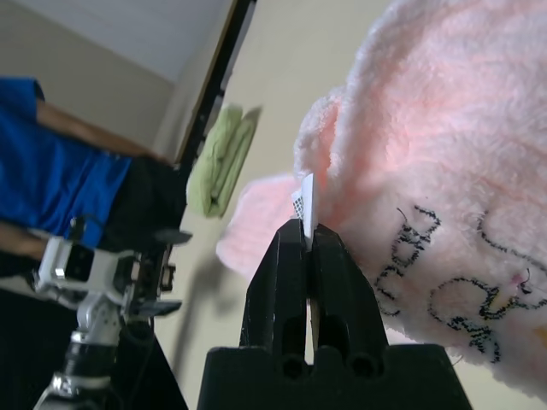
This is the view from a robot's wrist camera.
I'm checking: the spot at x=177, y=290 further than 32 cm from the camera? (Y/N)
Y

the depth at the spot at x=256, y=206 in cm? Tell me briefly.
The depth is 40.8 cm.

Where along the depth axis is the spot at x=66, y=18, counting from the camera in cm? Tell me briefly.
Around 223.7 cm.

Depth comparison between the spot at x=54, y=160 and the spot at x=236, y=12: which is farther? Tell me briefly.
That would be the spot at x=236, y=12.

